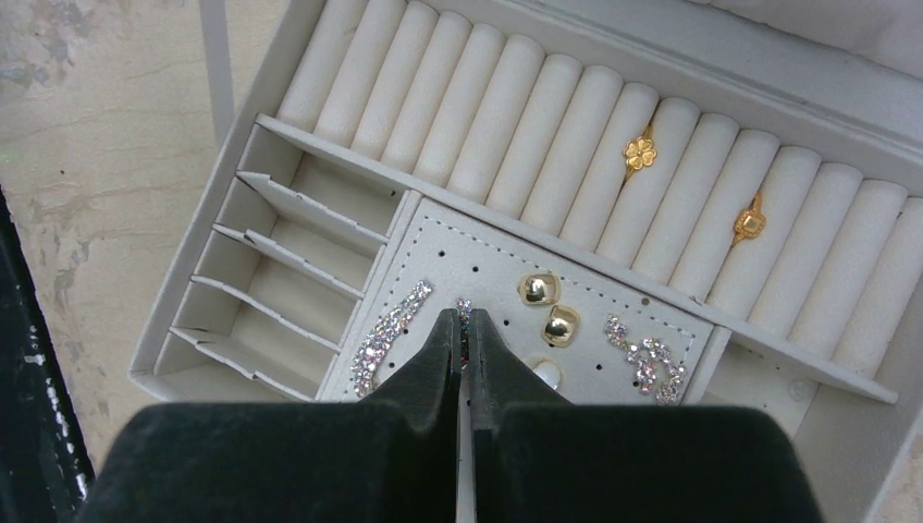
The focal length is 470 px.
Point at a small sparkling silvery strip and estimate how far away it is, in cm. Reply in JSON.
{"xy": [392, 324], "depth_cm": 15.5}
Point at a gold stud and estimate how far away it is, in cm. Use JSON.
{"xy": [558, 331], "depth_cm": 15.0}
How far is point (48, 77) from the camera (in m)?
0.266
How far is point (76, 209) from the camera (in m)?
0.262
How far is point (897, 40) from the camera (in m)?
0.123
